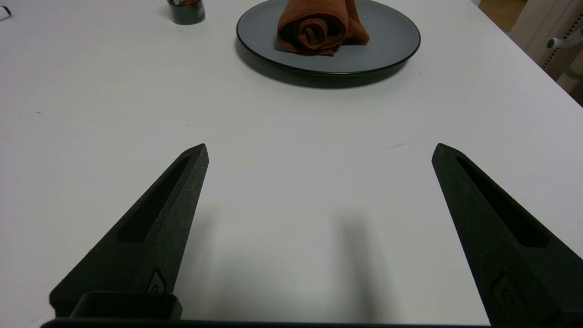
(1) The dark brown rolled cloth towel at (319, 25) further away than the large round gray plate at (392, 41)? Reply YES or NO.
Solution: NO.
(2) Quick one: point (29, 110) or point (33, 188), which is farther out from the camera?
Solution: Depth comparison of point (33, 188) and point (29, 110): the farther is point (29, 110).
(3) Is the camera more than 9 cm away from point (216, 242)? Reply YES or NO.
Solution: YES.
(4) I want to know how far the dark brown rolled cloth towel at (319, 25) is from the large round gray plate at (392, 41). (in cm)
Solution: Straight-line distance, the dark brown rolled cloth towel at (319, 25) to the large round gray plate at (392, 41): 11.0 cm.
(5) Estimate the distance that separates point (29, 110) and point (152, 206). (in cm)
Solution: The actual distance between point (29, 110) and point (152, 206) is close to 27.1 cm.
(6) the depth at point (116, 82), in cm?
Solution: The picture puts point (116, 82) at a depth of 30.7 cm.
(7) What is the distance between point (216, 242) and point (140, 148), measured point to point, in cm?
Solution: The vector from point (216, 242) to point (140, 148) has a length of 11.3 cm.
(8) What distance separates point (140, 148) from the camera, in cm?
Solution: In this image, the depth of point (140, 148) is roughly 23.7 cm.
